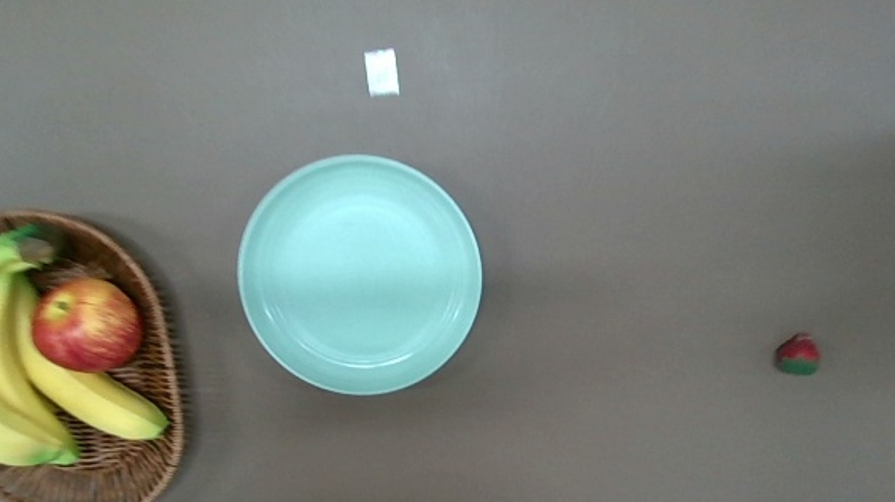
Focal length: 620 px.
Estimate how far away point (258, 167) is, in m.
0.505
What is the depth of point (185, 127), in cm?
49.6
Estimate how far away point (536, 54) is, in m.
0.484
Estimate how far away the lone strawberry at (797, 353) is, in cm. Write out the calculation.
Physical span ≈ 3.5 cm
Edges: (797, 334), (797, 374)
Span in pixels = 374 - 334 = 40 px
Depth = focal length × physical span / span in pixels = 620 × 3.5 / 40 = 54.2 cm
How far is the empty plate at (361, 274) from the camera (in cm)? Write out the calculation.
Physical span ≈ 19.9 cm
Edges: (237, 275), (482, 275)
Span in pixels = 482 - 237 = 245 px
Depth = focal length × physical span / span in pixels = 620 × 19.9 / 245 = 50.4 cm
